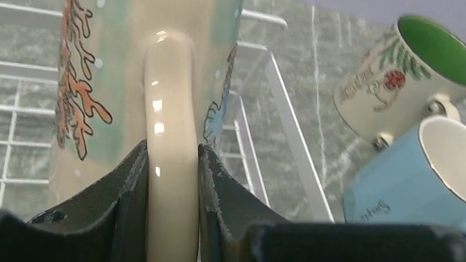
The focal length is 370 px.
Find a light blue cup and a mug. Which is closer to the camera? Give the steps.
Light blue cup: at (433, 177), depth ≈ 24.8 cm
Mug: at (152, 12), depth ≈ 13.1 cm
Compare the depths: 13.1 < 24.8
Closer: mug
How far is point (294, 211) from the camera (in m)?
0.33
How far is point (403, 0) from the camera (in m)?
0.57
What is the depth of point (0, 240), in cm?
4.0
